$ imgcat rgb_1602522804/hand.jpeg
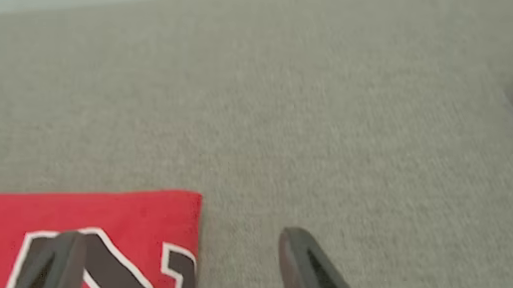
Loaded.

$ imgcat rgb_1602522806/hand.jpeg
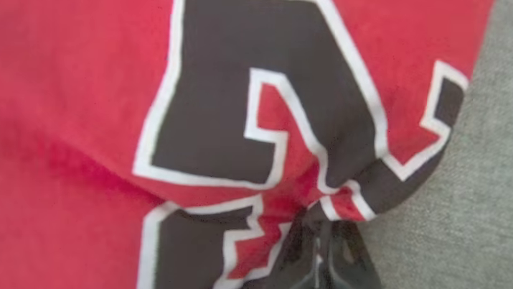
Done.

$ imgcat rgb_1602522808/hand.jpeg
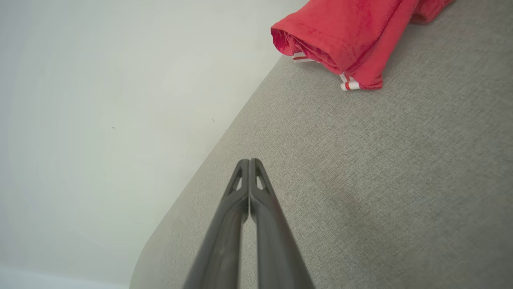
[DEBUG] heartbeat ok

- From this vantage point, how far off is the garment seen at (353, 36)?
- I'd say 7.1 inches.
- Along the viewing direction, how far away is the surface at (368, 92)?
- Roughly 8.1 inches from the viewpoint.
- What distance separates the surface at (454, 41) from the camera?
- About 6.3 inches.
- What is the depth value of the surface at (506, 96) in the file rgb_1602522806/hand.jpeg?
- 3.6 inches or so.
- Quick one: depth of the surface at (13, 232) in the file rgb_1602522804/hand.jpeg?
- 7.7 inches from the camera.
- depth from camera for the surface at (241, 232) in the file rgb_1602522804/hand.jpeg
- About 8.8 inches.
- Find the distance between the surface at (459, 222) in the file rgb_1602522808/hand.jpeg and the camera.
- Close to 4.5 inches.
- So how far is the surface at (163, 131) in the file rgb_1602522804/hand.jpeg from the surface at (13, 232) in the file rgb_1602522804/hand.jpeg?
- The distance is about 4.2 inches.
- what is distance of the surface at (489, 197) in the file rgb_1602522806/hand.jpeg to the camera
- That's 3.4 inches.
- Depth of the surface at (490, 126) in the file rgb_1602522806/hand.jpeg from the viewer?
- Its depth is about 3.6 inches.
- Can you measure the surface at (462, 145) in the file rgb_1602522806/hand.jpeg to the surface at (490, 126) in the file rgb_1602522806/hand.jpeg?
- It's about 0.4 inches.
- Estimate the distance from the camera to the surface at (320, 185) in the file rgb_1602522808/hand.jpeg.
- Looks like 7.9 inches.
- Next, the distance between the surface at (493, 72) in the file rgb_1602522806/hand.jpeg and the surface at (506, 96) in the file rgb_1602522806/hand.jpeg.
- They're about 0.3 inches apart.
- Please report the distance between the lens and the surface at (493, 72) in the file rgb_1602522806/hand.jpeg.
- The surface at (493, 72) in the file rgb_1602522806/hand.jpeg sits about 3.7 inches away.
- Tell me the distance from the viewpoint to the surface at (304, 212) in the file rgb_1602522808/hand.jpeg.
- About 7.9 inches.
